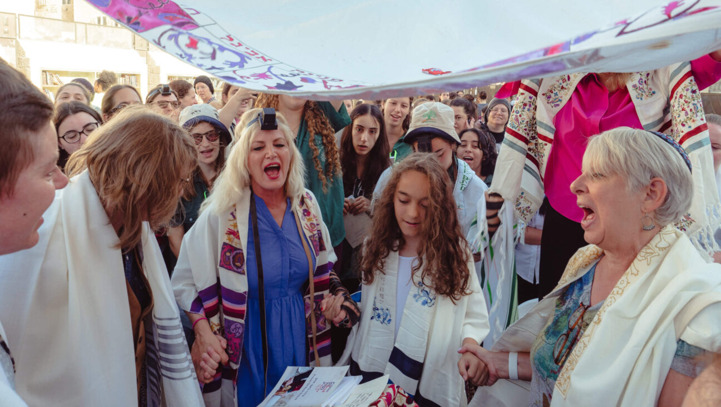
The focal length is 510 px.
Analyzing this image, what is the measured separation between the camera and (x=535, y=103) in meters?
2.38

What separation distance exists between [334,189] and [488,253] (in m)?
1.06

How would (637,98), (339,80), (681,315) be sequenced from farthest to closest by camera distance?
(637,98)
(681,315)
(339,80)

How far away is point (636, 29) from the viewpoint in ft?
2.59

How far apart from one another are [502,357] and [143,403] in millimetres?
1478

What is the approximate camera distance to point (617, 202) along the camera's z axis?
5.58 feet

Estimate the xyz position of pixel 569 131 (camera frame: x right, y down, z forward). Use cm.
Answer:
(93, -32, 226)

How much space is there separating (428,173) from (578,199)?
2.87 feet

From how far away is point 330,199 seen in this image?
3.29 metres

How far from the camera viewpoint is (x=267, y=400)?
6.12 feet

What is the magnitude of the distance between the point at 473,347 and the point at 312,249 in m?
0.90

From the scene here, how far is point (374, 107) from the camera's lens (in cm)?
407

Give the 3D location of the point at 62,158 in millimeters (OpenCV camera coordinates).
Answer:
(-1735, -264, 2969)

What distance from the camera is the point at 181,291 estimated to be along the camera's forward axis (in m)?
2.39

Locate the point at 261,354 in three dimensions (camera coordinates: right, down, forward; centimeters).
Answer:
(-47, 71, 242)

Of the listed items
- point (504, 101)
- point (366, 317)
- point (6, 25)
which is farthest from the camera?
point (6, 25)

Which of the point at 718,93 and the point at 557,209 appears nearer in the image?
the point at 557,209

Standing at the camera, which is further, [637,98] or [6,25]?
[6,25]

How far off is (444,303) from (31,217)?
175 cm

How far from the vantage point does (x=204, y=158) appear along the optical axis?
328 cm

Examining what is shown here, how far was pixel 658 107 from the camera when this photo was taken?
2.11m

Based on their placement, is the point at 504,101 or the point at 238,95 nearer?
the point at 238,95

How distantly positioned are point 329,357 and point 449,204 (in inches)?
38.8
